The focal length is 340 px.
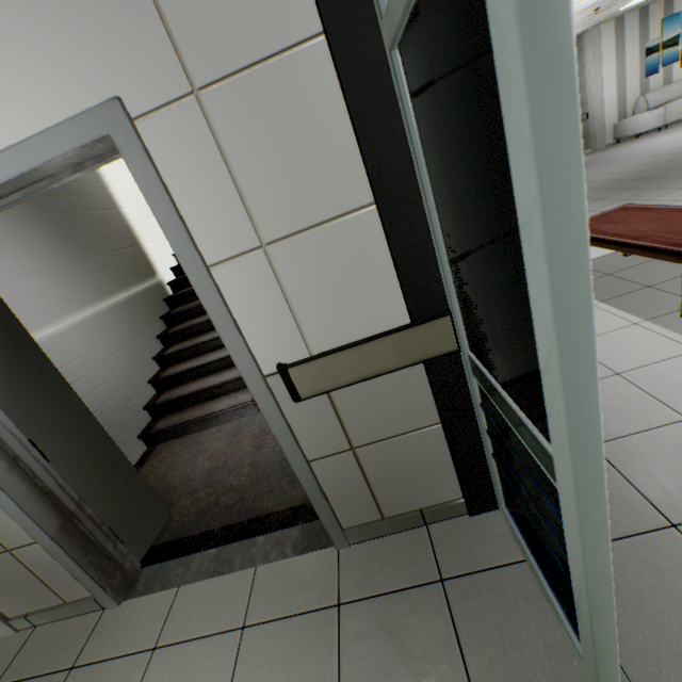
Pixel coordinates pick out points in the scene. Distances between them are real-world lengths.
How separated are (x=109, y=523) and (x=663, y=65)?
16591 mm

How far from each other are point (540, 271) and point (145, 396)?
4.33 meters

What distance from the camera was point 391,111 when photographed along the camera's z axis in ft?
3.51

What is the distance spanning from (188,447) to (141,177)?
9.62 feet

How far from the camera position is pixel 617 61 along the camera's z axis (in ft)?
33.3

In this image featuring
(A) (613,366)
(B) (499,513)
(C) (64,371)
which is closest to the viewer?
(B) (499,513)

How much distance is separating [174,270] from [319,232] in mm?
4890

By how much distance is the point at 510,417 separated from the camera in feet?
3.48

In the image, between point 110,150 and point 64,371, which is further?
point 64,371

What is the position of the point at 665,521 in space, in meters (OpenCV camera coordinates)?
(1.39, 0.77, 1.46)

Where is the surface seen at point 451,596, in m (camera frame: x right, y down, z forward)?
(0.48, 1.11, 1.49)

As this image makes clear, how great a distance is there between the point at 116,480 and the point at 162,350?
97.6 inches

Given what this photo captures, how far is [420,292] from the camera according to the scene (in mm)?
1299

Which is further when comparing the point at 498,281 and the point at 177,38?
the point at 177,38

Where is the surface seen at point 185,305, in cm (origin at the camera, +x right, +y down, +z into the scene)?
(-220, -51, 484)

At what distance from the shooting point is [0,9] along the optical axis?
98 cm

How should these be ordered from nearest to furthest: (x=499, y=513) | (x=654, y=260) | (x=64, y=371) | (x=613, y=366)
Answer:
1. (x=499, y=513)
2. (x=613, y=366)
3. (x=64, y=371)
4. (x=654, y=260)

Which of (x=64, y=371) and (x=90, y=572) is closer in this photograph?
(x=90, y=572)

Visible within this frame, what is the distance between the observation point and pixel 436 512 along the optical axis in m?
1.78

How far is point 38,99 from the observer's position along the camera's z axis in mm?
1070

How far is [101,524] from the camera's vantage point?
2.09 metres

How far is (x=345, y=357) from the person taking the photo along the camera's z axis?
4.53 ft

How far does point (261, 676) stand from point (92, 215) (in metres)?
4.72
